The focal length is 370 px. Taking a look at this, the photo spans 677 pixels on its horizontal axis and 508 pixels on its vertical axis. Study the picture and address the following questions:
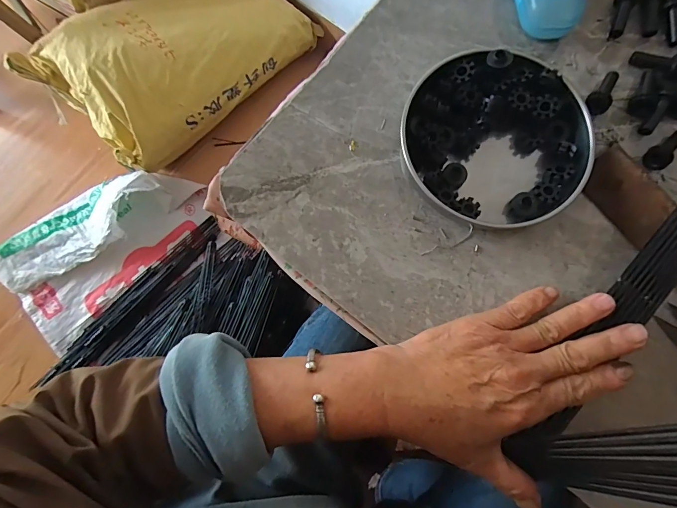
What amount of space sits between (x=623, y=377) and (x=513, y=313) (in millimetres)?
79

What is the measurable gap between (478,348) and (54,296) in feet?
4.136

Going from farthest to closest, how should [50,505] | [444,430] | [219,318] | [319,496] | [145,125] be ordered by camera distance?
[145,125] → [219,318] → [319,496] → [444,430] → [50,505]

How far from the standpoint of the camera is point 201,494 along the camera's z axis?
395mm

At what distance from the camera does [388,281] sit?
0.932ft

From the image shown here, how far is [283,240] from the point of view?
29.0 cm

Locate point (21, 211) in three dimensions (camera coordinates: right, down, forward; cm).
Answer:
(-94.9, -12.5, 115.1)

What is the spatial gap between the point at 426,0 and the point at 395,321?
28.0cm

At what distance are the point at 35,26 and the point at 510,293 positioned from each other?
1.700m

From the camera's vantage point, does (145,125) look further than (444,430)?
Yes

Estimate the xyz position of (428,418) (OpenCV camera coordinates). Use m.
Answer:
(0.056, 0.101, 0.227)

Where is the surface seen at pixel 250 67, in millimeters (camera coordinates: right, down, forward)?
(-253, -540, 1100)

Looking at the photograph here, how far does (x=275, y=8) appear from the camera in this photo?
3.669 feet

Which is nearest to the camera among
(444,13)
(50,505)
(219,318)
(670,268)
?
(50,505)

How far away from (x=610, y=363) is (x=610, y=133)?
187mm

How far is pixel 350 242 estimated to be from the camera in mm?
290

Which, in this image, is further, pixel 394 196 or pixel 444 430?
pixel 394 196

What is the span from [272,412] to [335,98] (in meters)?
0.245

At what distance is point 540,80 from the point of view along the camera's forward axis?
0.283m

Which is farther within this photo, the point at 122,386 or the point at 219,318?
the point at 219,318

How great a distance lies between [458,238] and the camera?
0.288 metres

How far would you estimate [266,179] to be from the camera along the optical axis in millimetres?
300

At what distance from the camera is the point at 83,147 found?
119.6 cm
